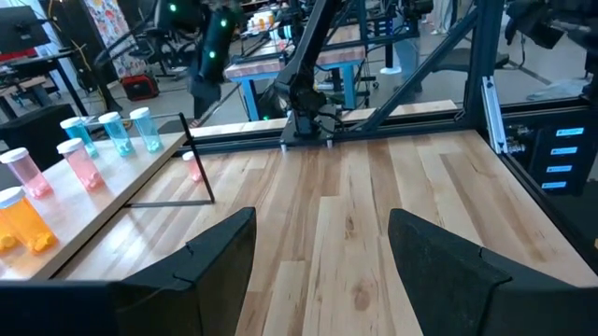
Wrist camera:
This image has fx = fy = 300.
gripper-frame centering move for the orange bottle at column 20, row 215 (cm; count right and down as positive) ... -26, 7
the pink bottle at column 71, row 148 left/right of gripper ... left
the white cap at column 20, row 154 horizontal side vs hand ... left
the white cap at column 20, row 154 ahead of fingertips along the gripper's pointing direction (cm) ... 25
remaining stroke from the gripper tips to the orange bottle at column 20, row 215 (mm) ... 143
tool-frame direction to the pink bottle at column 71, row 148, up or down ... down
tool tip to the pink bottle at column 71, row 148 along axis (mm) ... 247
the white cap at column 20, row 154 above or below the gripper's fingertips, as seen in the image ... above
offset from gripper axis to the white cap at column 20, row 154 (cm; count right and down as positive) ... -35, 5
